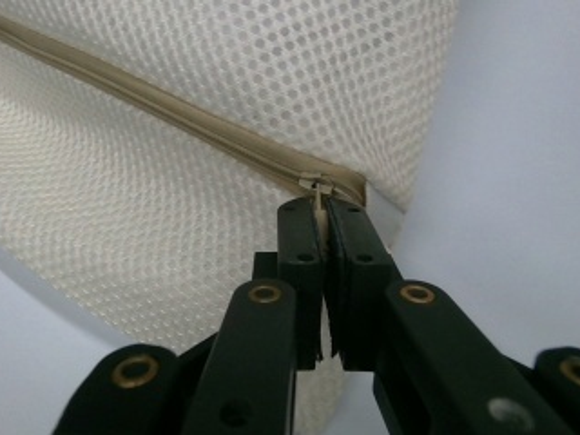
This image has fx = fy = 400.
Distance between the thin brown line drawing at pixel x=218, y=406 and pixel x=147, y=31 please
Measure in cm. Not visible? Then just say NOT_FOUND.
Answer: NOT_FOUND
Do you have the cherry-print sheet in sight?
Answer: no
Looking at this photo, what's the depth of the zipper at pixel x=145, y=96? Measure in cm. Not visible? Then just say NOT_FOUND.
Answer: 12.9
